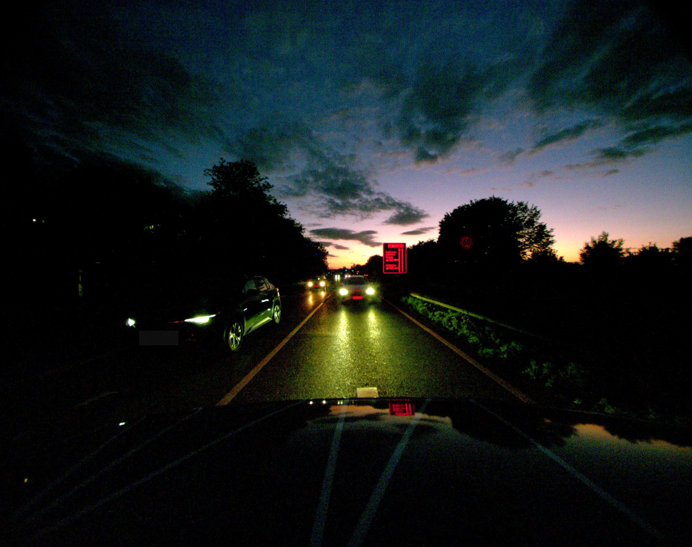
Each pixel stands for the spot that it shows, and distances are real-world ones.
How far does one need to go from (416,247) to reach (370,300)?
5109cm

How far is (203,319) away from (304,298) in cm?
1310

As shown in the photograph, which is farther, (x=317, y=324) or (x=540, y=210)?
(x=540, y=210)

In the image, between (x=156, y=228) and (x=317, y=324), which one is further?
(x=156, y=228)

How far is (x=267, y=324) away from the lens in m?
6.95

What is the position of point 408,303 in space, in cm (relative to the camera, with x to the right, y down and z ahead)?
(262, 115, 1041)

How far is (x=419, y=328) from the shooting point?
726 cm

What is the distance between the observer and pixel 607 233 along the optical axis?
27.8 m

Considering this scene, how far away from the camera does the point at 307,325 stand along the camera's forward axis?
8171 mm

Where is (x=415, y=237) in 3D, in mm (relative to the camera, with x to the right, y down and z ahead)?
(7142, -4133, 25656)

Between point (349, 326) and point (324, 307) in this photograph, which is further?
point (324, 307)

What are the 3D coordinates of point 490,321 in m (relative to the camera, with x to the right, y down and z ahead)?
(3.04, 0.96, 5.15)

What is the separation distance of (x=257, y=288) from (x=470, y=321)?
5753mm

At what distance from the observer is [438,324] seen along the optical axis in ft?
23.4

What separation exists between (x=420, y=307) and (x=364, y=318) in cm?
218

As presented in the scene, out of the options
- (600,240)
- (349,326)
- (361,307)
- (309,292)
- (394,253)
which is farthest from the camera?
(600,240)

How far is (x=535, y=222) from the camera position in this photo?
28182 millimetres

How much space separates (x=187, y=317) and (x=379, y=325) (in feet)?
17.5

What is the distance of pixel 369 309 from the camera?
37.3 feet

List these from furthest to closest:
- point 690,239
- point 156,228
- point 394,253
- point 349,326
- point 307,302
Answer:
point 690,239, point 156,228, point 394,253, point 307,302, point 349,326

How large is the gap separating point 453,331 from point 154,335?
6050mm

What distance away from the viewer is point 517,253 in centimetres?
2844

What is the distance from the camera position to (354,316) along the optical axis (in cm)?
971
